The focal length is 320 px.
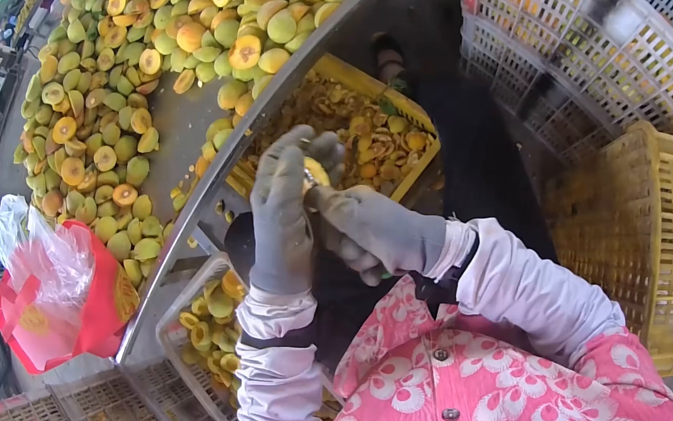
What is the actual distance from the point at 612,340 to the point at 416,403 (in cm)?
19.3

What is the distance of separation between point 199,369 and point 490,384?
0.738m

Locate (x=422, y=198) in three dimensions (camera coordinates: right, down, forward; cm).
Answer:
(21.8, -3.2, 80.0)

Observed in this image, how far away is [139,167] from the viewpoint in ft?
1.834

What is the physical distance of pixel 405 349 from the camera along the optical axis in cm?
32.7

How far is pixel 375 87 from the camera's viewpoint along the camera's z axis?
1.945ft

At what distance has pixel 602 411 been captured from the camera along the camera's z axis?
13.4 cm

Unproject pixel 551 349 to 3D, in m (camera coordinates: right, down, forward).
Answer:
(0.223, 0.136, 0.251)

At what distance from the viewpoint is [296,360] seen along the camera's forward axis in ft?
0.986

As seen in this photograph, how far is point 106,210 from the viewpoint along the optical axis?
54.8 cm

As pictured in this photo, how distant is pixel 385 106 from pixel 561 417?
586 millimetres

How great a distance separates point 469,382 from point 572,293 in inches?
5.09

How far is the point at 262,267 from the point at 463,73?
2.557ft

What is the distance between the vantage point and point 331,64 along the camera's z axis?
67.0 cm

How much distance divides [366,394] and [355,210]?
0.647ft

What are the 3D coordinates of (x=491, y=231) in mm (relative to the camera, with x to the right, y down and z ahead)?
(140, 16, 264)

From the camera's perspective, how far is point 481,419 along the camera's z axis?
19.0 cm

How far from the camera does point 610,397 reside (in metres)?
0.134
